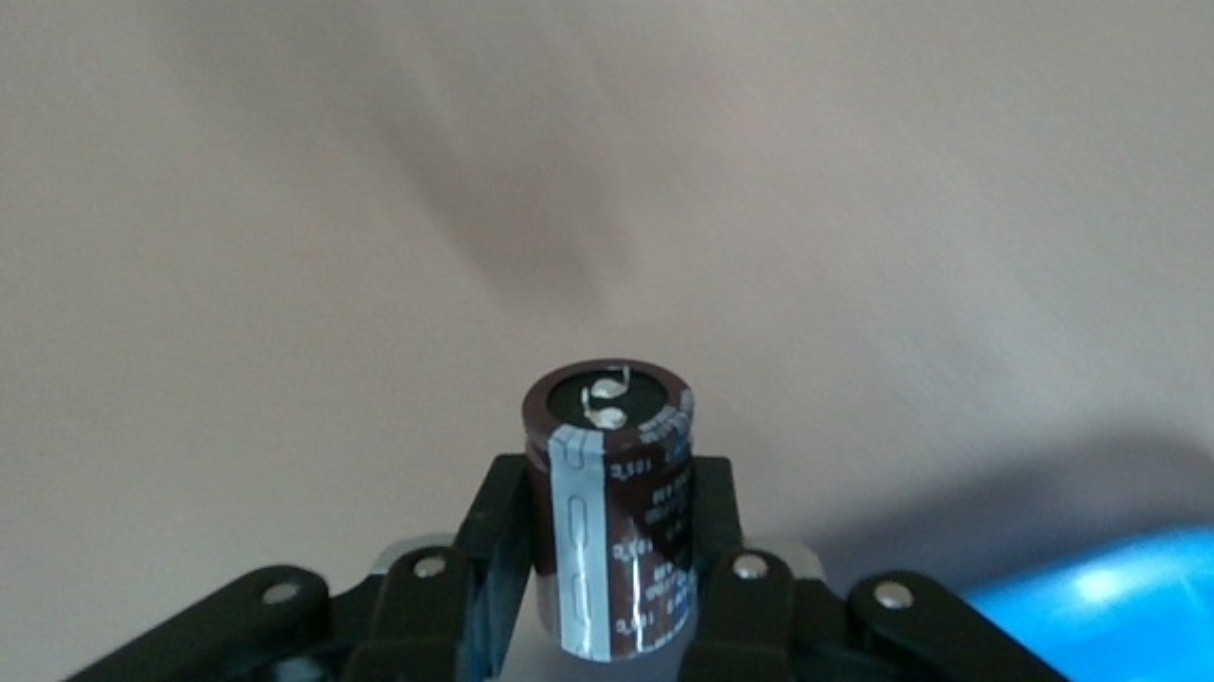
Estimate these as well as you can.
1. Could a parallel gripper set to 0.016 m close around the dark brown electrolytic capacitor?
no
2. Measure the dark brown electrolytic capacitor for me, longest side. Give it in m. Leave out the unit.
0.053
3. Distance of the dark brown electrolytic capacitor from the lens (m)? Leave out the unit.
0.136
